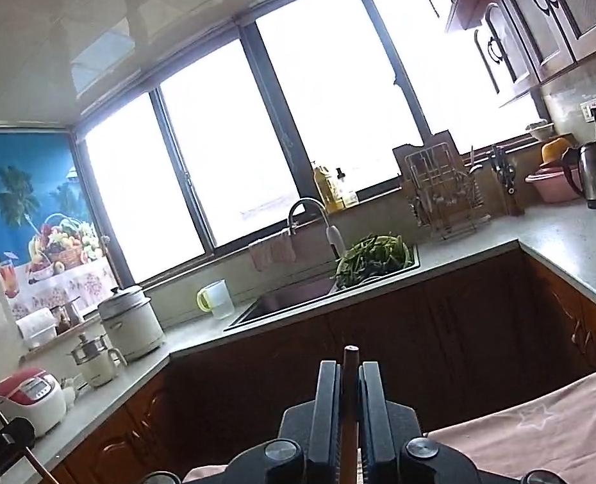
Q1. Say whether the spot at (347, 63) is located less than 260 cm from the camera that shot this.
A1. yep

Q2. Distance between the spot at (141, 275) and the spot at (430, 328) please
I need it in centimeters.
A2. about 191.6 cm

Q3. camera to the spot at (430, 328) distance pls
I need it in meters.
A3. about 1.286 m

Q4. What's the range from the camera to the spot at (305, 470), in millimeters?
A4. about 71 mm

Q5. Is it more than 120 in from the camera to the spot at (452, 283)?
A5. nope

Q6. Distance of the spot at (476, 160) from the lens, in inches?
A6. about 60.6 in

